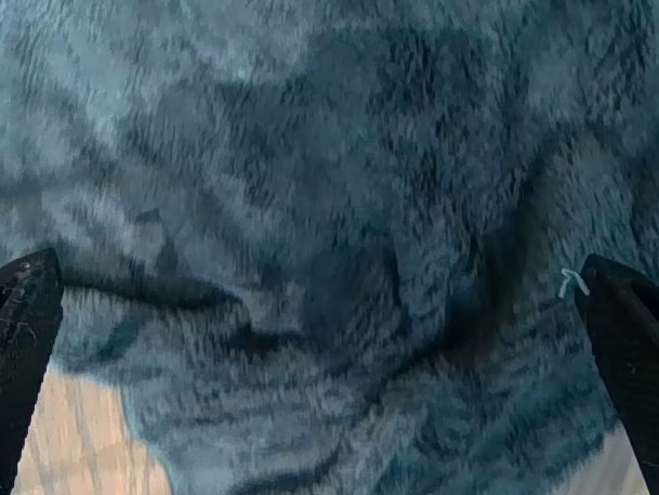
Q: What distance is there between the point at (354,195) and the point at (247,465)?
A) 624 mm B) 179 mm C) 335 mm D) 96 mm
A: D
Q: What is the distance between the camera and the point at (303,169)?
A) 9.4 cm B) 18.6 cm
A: B
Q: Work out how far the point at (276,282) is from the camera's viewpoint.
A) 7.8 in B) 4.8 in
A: A
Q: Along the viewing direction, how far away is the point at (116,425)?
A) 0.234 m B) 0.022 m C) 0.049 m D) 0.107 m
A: A
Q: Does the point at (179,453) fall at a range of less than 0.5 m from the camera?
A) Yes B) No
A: A
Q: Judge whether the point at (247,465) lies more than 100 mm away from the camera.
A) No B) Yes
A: B
